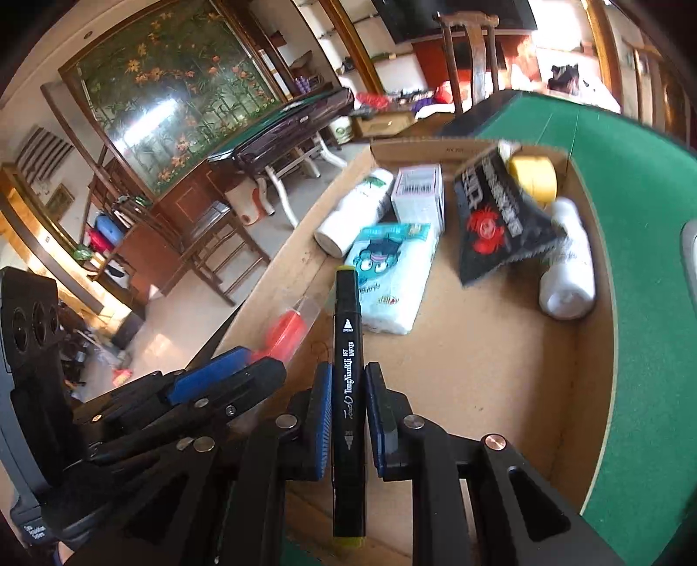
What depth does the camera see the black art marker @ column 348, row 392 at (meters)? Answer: 0.108m
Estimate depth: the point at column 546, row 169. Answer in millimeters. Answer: 137mm
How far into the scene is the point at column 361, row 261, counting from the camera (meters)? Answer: 0.171m
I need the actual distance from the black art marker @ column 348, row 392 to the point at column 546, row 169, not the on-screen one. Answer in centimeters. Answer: 20.1cm
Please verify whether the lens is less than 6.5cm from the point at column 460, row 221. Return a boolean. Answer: False
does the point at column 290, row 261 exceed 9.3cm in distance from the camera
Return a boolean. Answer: True
